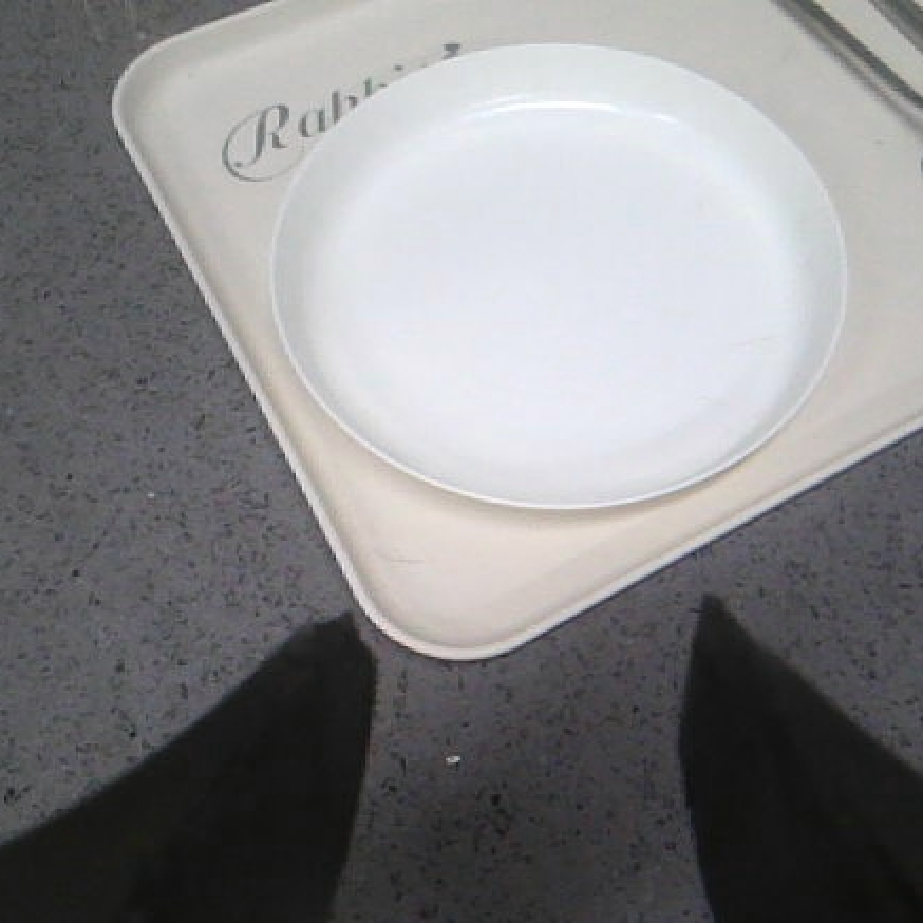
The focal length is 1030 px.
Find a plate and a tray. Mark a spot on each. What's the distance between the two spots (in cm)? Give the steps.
Plate: at (560, 262), depth ≈ 35.4 cm
Tray: at (218, 110), depth ≈ 38.8 cm
Offset in the image plane ≈ 14.1 cm
Depth offset = 38.8 − 35.4 = 3.4 cm
Straight-line distance = √(offset in the image plane² + depth offset²) = √(14.1² + 3.4²) = 14.5 cm
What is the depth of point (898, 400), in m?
0.333
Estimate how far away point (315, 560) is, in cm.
30.7
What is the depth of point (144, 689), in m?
0.290
